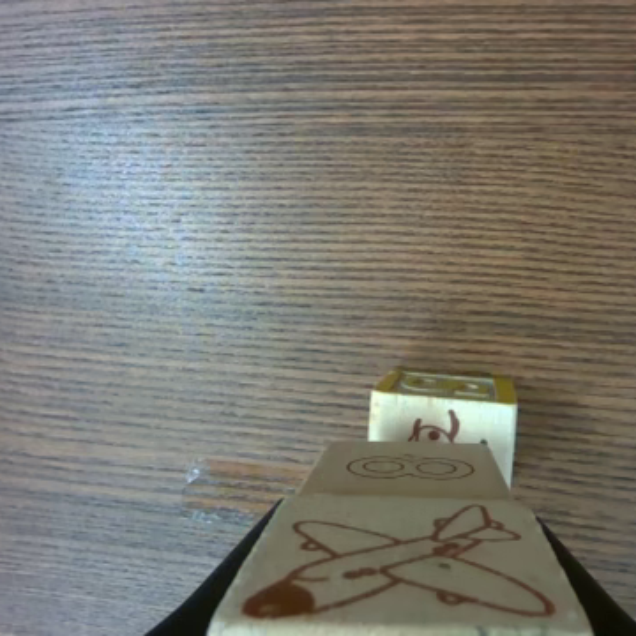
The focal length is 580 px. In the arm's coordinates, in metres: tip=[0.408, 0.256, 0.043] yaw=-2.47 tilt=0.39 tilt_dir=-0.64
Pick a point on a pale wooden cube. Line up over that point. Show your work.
Pale wooden cube: pixel (430, 407)
Where the gripper would land: (425, 441)
Error right in the image ~ 0.003 m
Error up in the image ~ 0.015 m
Image right, in the arm's axes = (cos(yaw), sin(yaw)) = (cos(-2.47), sin(-2.47)) = (-0.783, -0.622)
Image up, in the arm's axes = (-sin(yaw), cos(yaw)) = (0.622, -0.783)
Move = error right * image right + error up * image up = 0.003 * (-0.783, -0.622) + 0.015 * (0.622, -0.783) = (0.007, -0.014) m
Target = tip + move = (0.408, 0.256) + (0.007, -0.014) = (0.415, 0.242) m
Distance to move = sqrt(0.007**2 + (-0.014)**2) = 0.016 m
Lined up already (within 0.02 m)? 0.016 < 0.02, so yes
